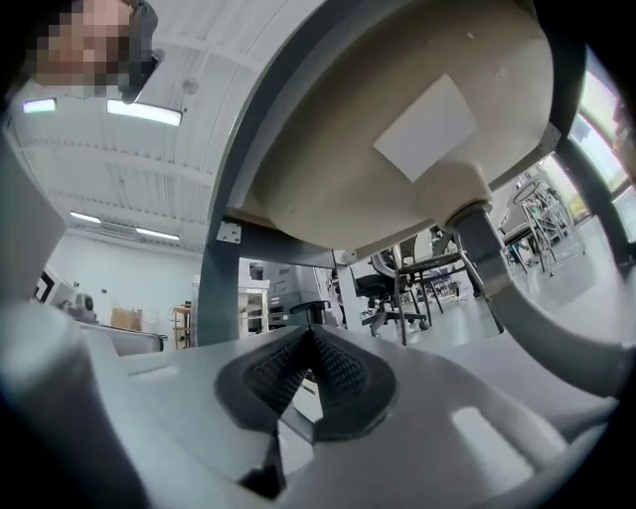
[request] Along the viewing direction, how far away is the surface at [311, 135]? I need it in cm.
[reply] Approximately 10.5 centimetres.
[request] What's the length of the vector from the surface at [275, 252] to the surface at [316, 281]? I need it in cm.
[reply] Just about 136.1 centimetres.
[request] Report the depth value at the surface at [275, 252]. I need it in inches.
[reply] Looks like 12.7 inches.
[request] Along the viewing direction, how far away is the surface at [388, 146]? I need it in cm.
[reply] Roughly 9.9 centimetres from the viewpoint.
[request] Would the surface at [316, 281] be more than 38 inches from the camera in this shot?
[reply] Yes
